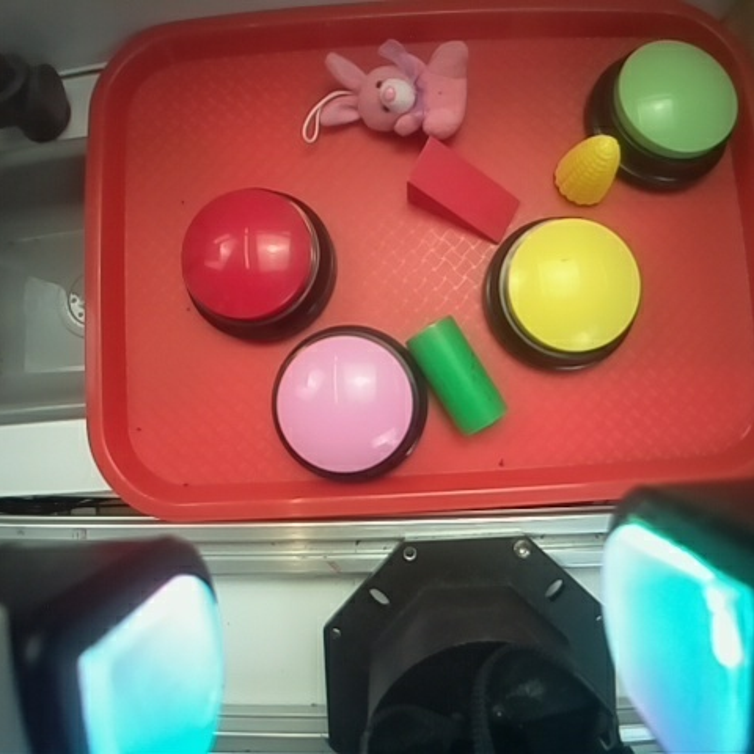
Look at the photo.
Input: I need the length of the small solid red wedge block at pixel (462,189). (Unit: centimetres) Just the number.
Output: 6.4
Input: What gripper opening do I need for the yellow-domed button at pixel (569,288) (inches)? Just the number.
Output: 2.8
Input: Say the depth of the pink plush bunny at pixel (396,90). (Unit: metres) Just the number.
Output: 0.280
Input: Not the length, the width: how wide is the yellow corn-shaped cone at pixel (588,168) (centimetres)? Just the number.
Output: 4.1
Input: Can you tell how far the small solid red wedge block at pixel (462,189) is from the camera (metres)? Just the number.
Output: 0.292
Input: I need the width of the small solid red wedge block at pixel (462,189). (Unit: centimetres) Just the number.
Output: 3.2
